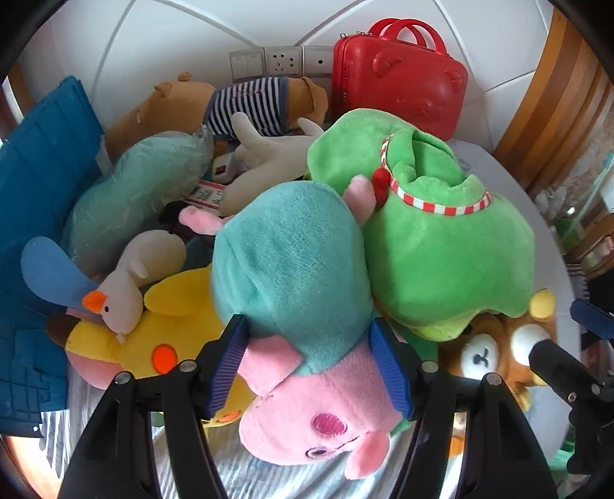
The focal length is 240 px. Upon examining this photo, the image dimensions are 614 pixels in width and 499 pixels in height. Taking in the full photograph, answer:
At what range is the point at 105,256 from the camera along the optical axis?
194 millimetres

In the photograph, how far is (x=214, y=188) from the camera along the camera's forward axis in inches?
12.75

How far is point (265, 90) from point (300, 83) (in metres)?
0.066

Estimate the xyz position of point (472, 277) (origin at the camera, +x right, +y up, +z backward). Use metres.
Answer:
(0.089, -0.009, -0.104)

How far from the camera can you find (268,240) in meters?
0.111

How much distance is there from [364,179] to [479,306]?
0.326 ft

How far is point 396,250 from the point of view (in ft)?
0.416

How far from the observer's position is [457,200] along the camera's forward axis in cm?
11.4

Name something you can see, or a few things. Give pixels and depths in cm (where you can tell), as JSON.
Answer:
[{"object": "pink pig plush", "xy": [307, 418], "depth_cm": 10.2}, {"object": "yellow plush", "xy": [161, 330], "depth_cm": 16.3}, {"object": "light green plush", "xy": [441, 246], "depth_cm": 11.4}, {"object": "striped shirt", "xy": [246, 104], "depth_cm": 33.9}, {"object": "brown bear plush", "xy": [484, 353], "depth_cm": 16.7}, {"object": "blue crate", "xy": [35, 192]}]

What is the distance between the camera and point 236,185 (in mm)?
277

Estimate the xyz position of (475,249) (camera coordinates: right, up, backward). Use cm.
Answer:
(9.4, 0.6, -10.7)

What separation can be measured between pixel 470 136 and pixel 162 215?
889mm

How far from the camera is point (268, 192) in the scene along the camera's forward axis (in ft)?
0.425

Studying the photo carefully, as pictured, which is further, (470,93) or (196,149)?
(470,93)

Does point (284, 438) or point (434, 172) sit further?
point (434, 172)

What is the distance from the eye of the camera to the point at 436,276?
0.112m

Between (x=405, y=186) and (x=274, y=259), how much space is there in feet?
0.293

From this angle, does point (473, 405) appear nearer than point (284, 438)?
Yes
